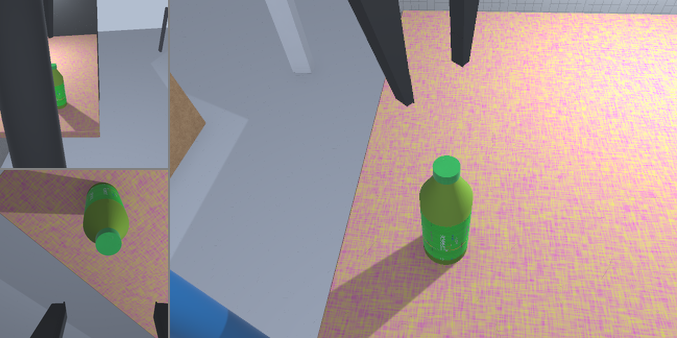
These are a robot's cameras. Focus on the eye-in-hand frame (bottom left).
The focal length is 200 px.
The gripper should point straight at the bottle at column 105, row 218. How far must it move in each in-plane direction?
0.006 m to the left, 0.009 m up
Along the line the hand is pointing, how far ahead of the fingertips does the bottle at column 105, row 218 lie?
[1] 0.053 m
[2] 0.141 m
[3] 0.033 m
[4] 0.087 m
2
